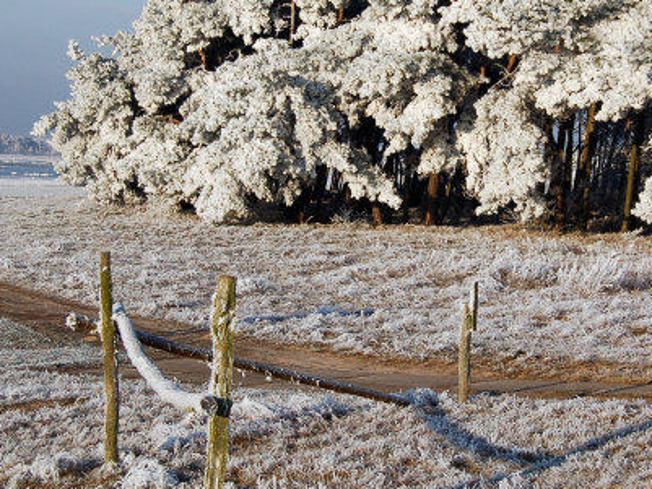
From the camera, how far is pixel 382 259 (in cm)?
2710

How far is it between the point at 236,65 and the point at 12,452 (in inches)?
1137

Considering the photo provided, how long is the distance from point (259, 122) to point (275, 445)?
2664 centimetres

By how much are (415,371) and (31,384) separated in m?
5.98

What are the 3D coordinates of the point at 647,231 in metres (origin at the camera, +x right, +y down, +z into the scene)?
(13.78, -0.53, 35.87)

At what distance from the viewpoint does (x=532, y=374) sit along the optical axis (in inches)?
569

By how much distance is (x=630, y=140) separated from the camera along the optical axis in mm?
34858

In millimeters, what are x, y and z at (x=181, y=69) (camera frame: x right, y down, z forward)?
(-7100, -8717, 43346)

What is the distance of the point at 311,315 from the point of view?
18.7 metres

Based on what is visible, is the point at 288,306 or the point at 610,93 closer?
the point at 288,306

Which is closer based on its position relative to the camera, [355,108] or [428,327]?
[428,327]

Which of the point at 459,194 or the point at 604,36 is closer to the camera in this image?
the point at 604,36

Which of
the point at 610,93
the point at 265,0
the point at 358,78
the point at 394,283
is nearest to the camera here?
the point at 394,283

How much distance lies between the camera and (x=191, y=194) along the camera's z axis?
39.0m

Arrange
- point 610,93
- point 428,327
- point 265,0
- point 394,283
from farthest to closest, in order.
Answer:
point 265,0
point 610,93
point 394,283
point 428,327

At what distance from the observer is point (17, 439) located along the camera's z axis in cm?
1012

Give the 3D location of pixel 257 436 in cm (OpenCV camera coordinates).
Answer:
(-76, 217, 1011)

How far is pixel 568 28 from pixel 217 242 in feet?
49.3

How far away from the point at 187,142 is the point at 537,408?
107ft

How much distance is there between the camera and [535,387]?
1337 centimetres

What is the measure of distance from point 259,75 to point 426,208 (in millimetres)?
9693

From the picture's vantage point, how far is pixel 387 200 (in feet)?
117

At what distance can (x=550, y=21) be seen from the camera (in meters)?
29.8
